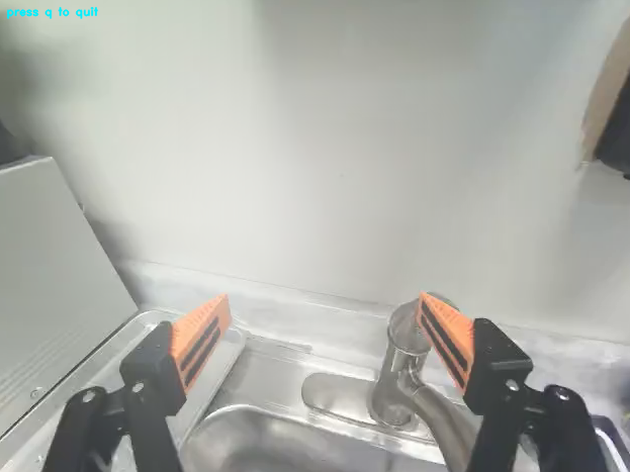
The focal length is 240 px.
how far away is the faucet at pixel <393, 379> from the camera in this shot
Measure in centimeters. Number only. 27.1
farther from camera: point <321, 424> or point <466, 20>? point <321, 424>
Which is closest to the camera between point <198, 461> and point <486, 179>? point <486, 179>
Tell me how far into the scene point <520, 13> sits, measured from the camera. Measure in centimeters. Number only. 19.3
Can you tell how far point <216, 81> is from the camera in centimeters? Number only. 28.9
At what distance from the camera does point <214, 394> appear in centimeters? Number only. 36.0
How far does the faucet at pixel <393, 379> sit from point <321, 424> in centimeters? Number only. 13.9
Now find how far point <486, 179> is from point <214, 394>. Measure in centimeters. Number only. 46.7
